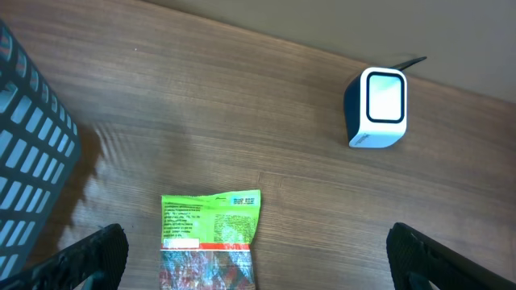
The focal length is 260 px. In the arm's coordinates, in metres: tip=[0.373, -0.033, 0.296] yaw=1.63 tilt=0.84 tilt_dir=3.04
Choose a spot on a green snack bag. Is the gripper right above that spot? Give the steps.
Green snack bag: pixel (210, 221)
Where the gripper would land: (217, 244)
Offset right in the image ≈ -0.011 m
Offset up in the image ≈ 0.029 m
Image right, in the arm's axes = (cos(yaw), sin(yaw)) = (cos(1.63), sin(1.63)) = (-0.059, 0.998)
Image up, in the arm's axes = (-sin(yaw), cos(yaw)) = (-0.998, -0.059)
Move = offset right × image right + offset up × image up = -0.011 × (-0.059, 0.998) + 0.029 × (-0.998, -0.059) = (-0.028, -0.013) m
Goal = tip + move = (0.373, -0.033) + (-0.028, -0.013) = (0.345, -0.046) m
Distance to move = √((-0.028)² + (-0.013)²) = 0.031 m
Lined up (within 0.02 m)? 0.031 ≥ 0.02, so no
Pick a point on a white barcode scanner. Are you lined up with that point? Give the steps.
White barcode scanner: pixel (375, 95)
Where the gripper would land: (217, 244)
Offset right in the image ≈ 0.239 m
Offset up in the image ≈ 0.231 m
Image right, in the arm's axes = (cos(yaw), sin(yaw)) = (cos(1.63), sin(1.63)) = (-0.059, 0.998)
Image up, in the arm's axes = (-sin(yaw), cos(yaw)) = (-0.998, -0.059)
Move = offset right × image right + offset up × image up = 0.239 × (-0.059, 0.998) + 0.231 × (-0.998, -0.059) = (-0.245, 0.225) m
Goal = tip + move = (0.373, -0.033) + (-0.245, 0.225) = (0.128, 0.192) m
Distance to move = √((-0.245)² + 0.225²) = 0.333 m
Lined up (within 0.02 m)? 0.333 ≥ 0.02, so no
